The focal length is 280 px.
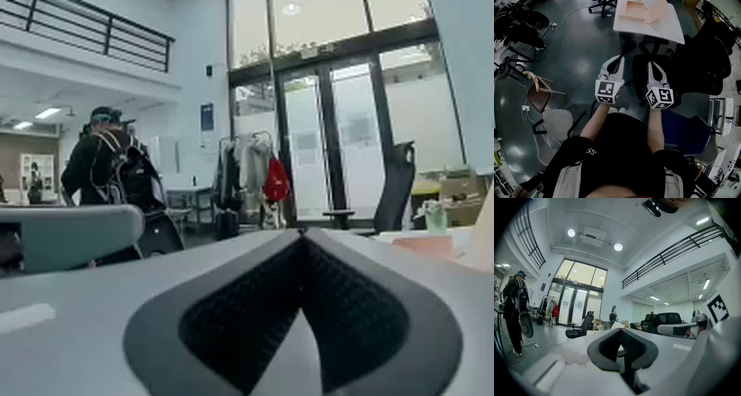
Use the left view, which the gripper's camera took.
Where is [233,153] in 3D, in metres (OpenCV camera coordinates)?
(-0.205, -0.614, 4.010)

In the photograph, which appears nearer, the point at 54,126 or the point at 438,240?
the point at 438,240

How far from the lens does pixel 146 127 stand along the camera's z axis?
17.553ft

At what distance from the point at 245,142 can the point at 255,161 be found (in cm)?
30.5

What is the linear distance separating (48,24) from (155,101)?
2.21m

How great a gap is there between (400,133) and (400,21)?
4.991 ft

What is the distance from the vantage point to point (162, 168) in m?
4.72

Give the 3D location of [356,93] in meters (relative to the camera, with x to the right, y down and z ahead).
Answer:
(1.450, -1.336, 3.300)

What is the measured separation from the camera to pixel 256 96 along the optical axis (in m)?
4.15

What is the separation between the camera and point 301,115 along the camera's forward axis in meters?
3.80

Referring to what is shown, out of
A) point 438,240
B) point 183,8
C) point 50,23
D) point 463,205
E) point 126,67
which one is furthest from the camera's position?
point 183,8

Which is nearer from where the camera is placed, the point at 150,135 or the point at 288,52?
the point at 288,52

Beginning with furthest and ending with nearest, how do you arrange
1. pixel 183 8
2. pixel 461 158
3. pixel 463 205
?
pixel 183 8 → pixel 461 158 → pixel 463 205

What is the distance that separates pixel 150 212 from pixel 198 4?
14.183 feet

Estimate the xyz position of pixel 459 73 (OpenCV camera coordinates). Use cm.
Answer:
(240.7, -125.7, 233.3)

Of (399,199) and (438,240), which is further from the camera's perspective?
(399,199)

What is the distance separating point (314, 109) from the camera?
3675 mm

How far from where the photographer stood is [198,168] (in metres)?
4.61

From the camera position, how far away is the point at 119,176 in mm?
1564

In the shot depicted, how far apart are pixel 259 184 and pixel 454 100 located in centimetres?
266.1

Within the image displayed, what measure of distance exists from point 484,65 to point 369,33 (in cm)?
153.9

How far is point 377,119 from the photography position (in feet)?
10.55

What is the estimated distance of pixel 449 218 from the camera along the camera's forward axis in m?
2.18
